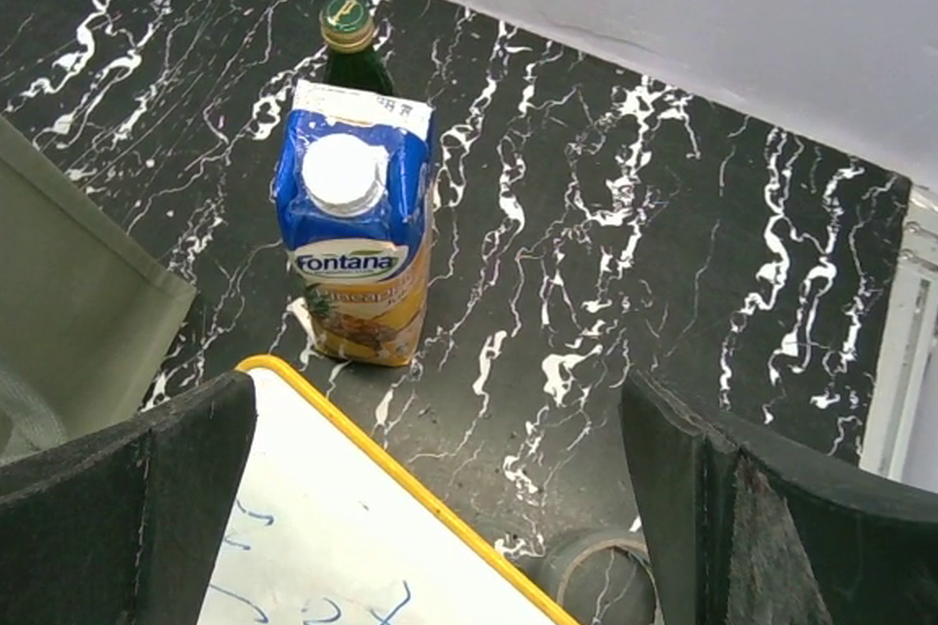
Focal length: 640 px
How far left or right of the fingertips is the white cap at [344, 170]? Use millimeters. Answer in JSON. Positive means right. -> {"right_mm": -41}
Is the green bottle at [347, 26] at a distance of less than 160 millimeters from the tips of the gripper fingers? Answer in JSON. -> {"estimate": false}
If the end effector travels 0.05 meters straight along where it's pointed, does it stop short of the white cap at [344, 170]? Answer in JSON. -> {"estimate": true}
